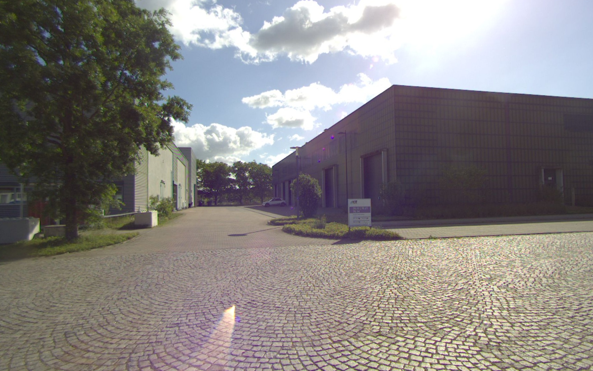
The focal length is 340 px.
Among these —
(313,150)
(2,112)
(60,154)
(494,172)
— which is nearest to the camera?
(2,112)

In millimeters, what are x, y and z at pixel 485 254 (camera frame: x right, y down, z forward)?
(4553, 1613, 8109)

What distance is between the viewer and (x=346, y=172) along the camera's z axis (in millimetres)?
38563

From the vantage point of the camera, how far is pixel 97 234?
40.8 ft

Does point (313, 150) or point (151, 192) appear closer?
point (151, 192)

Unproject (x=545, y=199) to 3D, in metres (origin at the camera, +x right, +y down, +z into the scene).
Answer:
(17.42, 0.96, 23.35)

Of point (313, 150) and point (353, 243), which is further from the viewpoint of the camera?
point (313, 150)

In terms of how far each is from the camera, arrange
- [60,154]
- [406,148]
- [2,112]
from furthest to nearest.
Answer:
[406,148] → [60,154] → [2,112]

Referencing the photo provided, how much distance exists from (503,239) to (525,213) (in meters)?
12.6

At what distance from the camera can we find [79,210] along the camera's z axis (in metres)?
12.0

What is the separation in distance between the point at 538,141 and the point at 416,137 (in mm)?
12866

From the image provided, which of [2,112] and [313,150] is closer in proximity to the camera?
[2,112]

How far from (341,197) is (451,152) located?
14.4 m

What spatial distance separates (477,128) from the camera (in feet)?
98.6

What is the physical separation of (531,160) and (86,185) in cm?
3506

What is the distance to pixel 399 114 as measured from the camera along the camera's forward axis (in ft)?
93.0

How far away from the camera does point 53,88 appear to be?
29.4 feet

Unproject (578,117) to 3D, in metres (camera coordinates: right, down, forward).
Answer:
(27.61, -6.37, 32.67)

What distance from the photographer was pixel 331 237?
11.8 m

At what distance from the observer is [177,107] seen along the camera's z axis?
1401 centimetres

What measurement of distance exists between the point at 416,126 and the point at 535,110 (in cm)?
1297

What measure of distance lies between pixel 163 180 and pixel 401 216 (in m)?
26.7

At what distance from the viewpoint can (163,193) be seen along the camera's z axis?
119 ft
